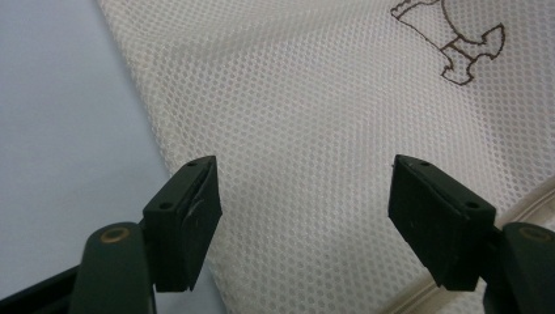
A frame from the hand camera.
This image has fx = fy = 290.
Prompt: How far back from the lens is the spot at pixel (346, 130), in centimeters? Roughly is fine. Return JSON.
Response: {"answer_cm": 16}

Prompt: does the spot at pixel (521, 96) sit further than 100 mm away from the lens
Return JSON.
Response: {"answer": true}

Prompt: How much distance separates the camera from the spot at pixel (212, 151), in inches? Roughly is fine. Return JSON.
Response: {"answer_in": 5}

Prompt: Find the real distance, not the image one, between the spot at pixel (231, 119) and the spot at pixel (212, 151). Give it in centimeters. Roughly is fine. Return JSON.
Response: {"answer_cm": 2}

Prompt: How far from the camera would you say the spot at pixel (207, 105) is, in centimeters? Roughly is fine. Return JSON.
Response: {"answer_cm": 15}

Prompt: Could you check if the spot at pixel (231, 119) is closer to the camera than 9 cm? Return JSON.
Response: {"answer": false}

